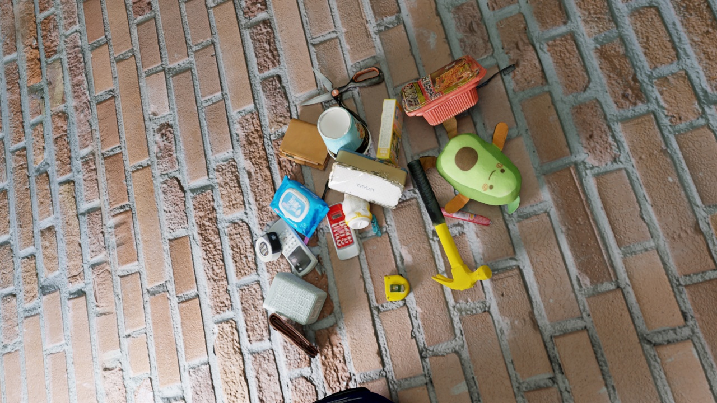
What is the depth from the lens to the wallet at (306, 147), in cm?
127.9
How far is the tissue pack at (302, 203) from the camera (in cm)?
124.1
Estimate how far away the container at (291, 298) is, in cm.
119.4
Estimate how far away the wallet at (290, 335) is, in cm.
117.5
